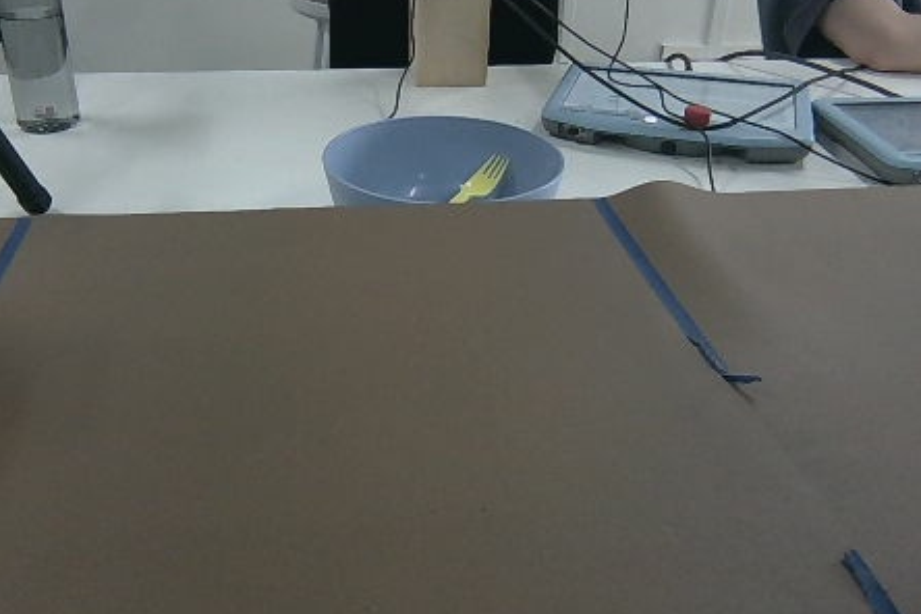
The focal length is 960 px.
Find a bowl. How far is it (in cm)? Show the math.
Pixel: (395, 160)
Edge pixels: (324, 162), (560, 155)
Size in pixels = sqrt((560 - 324)**2 + (162 - 155)**2) = 236 px
Actual size ~ 19.4 cm
Depth = focal length * actual size / size in pixels = 960 * 19.4 / 236 = 78.9 cm
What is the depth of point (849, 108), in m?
1.12
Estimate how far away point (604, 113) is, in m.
1.08
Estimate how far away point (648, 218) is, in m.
0.66
